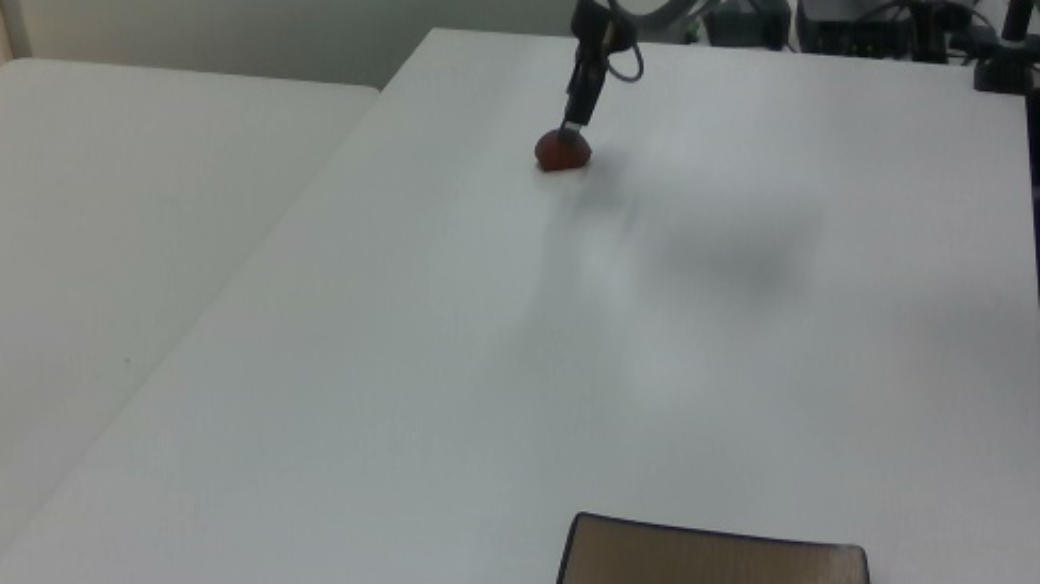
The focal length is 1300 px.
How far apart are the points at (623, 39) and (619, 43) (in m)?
0.006
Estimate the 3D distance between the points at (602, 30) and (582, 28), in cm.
2.3
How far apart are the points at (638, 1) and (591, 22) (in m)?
0.177
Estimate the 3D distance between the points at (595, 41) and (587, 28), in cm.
1.6
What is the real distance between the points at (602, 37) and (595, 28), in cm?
1.2
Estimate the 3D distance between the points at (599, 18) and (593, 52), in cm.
4.1
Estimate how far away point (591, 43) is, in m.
1.398
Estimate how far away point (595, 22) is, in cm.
138.0
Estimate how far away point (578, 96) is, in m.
1.409
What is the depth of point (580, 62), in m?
1.432
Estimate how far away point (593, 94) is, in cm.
140.4
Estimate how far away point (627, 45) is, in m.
1.402
